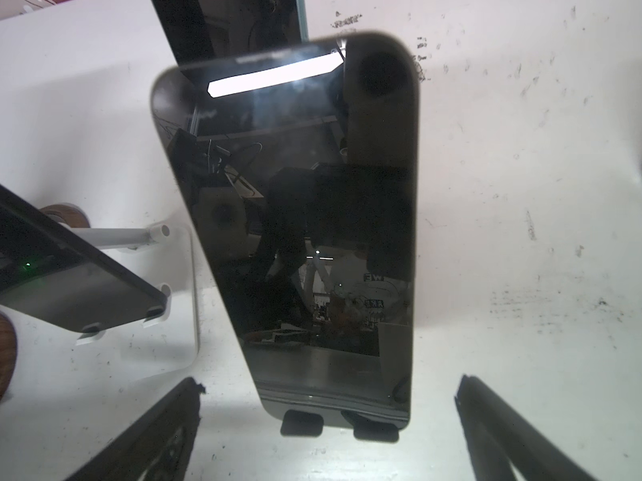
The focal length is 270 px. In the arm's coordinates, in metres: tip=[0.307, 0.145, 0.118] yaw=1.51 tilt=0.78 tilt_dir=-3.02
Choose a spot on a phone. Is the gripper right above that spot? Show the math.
Phone: at (289, 129)
Going straight down, the gripper lands at: (354, 356)
Error right in the picture ≈ -0.004 m
Error up in the picture ≈ 0.070 m
Picture right, in the arm's axes = (cos(yaw), sin(yaw)) = (cos(1.51), sin(1.51)) = (0.061, 0.998)
Picture up, in the arm's axes = (-sin(yaw), cos(yaw)) = (-0.998, 0.061)
Move = error right × picture right + error up × picture up = -0.004 × (0.061, 0.998) + 0.070 × (-0.998, 0.061) = (-0.070, 0.000) m
Target = tip + move = (0.307, 0.145) + (-0.070, 0.000) = (0.237, 0.145) m
Length of the move = √((-0.070)² + 0.000²) = 0.070 m
Lined up (within 0.02 m)? 0.070 ≥ 0.02, so no
